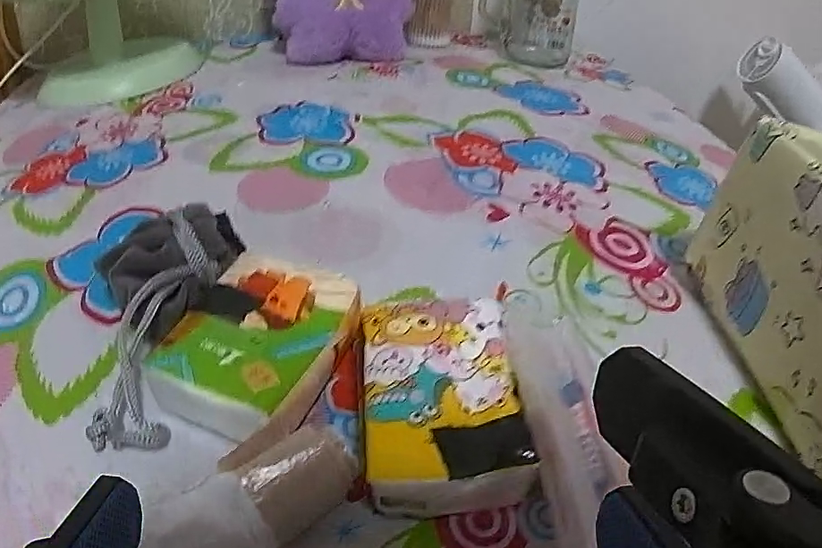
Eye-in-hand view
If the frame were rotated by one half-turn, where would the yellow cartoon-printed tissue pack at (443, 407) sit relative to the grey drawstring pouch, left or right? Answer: left
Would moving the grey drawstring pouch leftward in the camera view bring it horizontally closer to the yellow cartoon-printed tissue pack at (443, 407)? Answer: no
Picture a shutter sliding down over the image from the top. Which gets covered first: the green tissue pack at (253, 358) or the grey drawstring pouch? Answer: the grey drawstring pouch
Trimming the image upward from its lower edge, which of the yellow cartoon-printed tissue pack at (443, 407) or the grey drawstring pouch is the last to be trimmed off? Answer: the grey drawstring pouch
